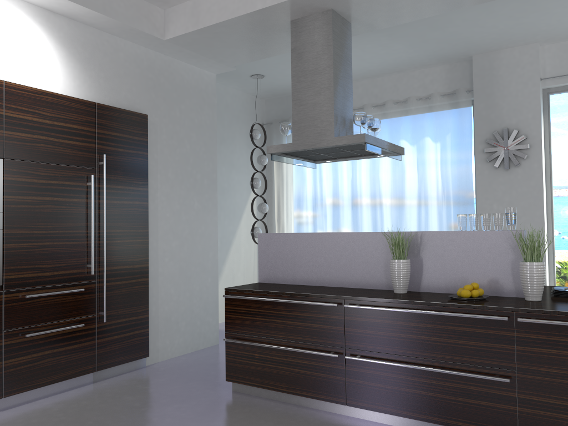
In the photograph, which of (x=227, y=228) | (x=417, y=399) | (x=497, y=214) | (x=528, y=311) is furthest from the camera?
(x=227, y=228)

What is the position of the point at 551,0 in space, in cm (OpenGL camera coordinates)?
(258, 205, -475)

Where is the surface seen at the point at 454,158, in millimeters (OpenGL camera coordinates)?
(2225, 705, -6417)

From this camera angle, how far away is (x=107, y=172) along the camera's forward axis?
4.50 meters

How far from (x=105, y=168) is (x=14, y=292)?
1283 millimetres

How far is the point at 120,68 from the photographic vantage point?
4.73 metres

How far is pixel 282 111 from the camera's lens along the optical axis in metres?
8.01

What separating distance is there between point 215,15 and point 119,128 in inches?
53.9

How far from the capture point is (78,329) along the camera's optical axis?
4205 millimetres

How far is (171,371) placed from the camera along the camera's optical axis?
4.68 meters

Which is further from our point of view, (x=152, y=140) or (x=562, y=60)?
(x=562, y=60)

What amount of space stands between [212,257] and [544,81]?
4.49 meters

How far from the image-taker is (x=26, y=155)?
3.88m

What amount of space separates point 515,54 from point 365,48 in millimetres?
1821

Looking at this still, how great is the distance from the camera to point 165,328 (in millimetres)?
5097

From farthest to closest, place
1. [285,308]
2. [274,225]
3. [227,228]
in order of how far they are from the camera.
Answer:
[274,225] → [227,228] → [285,308]

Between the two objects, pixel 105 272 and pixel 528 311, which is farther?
pixel 105 272

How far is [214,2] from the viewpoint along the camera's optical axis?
4.46m

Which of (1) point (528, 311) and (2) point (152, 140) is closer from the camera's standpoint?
(1) point (528, 311)

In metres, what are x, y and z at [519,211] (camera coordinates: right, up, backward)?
(2.82, 0.02, -5.90)

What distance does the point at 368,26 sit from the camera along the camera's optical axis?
180 inches

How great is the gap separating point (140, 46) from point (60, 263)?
2289mm

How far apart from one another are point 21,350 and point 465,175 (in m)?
5.26
